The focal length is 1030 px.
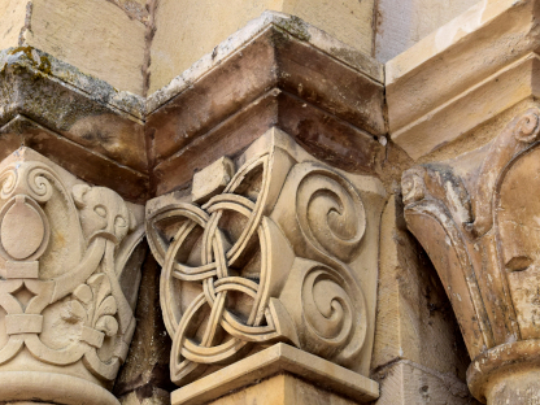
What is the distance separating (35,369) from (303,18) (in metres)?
0.91

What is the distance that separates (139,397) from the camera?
217 cm

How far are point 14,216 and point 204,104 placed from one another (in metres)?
0.46

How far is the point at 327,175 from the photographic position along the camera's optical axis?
2141 mm

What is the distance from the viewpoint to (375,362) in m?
2.07

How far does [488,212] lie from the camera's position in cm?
199

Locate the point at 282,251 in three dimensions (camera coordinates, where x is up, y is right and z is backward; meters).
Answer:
(-0.09, 0.02, -2.00)

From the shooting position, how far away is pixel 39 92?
7.14 feet

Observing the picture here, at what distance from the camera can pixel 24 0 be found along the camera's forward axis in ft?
7.78

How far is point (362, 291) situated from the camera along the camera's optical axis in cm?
211

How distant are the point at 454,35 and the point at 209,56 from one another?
1.67 ft

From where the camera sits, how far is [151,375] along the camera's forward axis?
2.20 m

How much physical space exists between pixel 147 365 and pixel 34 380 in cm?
27

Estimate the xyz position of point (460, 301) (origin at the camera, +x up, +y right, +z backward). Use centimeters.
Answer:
(-19, 37, -203)

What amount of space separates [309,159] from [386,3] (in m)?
0.49

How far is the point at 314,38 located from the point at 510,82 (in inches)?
15.7

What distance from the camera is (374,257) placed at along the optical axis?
2169 mm

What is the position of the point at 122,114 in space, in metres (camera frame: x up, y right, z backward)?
(0.19, -0.32, -2.27)
